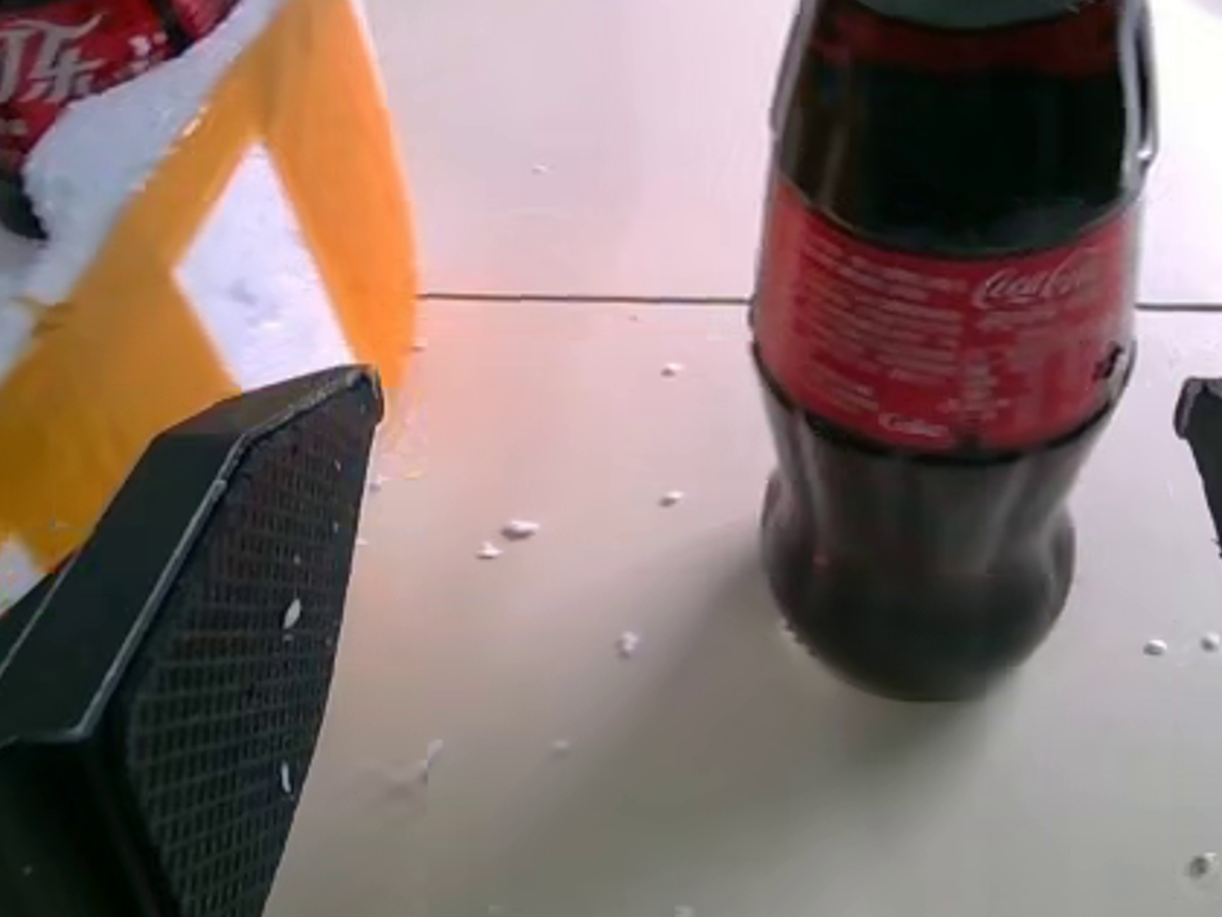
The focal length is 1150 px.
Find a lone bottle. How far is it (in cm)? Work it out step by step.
Location: (955, 225)
Endpoints: (773, 143), (1143, 184)
Apparent span = √((1143 − 773)² + (184 − 143)²) = 372 px
Actual span ≈ 4.6 cm
Depth = focal length × actual span / apparent span = 1150 × 4.6 / 372 = 14.2 cm
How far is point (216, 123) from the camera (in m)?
0.20
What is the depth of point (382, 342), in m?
0.27
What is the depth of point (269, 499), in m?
0.08
